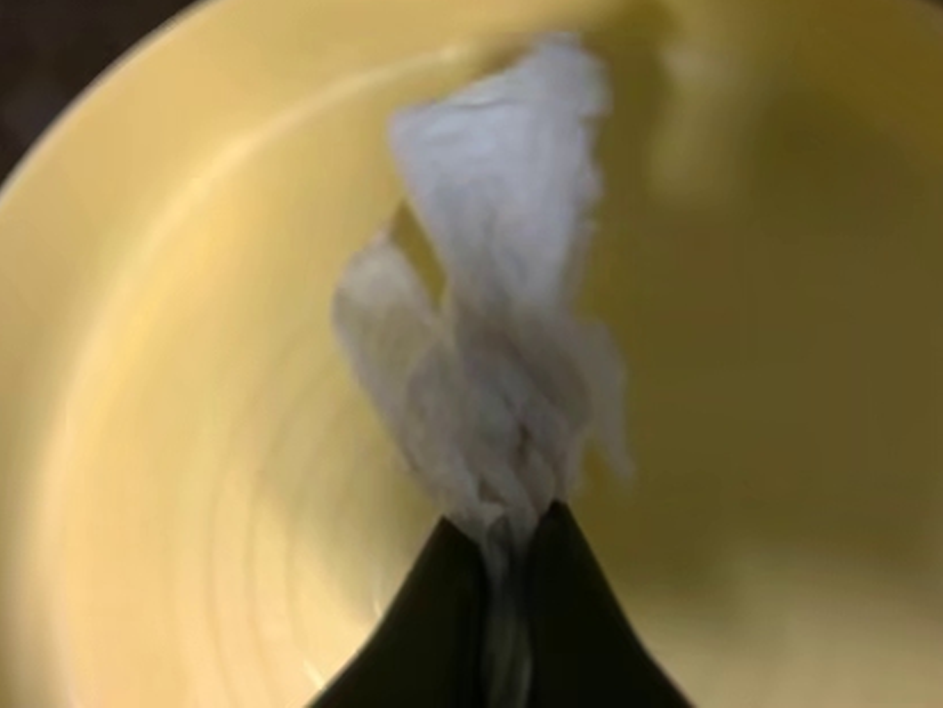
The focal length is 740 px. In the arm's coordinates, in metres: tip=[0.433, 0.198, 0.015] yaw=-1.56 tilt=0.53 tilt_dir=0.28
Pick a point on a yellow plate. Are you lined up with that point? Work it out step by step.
Yellow plate: at (912, 293)
Spot straight below the gripper: (518, 526)
Offset right in the picture ≈ 0.058 m
Offset up in the picture ≈ 0.036 m
Picture right, in the arm's axes = (cos(yaw), sin(yaw)) = (cos(-1.56), sin(-1.56)) = (0.011, -1.000)
Picture up, in the arm's axes = (-sin(yaw), cos(yaw)) = (1.000, 0.011)
Move = offset right * picture right + offset up * picture up = 0.058 * (0.011, -1.000) + 0.036 * (1.000, 0.011) = (0.037, -0.058) m
New position = tip + move = (0.433, 0.198) + (0.037, -0.058) = (0.470, 0.140) m
Length of the move = sqrt(0.037^2 + (-0.058)^2) = 0.069 m
Lined up (within 0.02 m)? 0.069 >= 0.02, so no
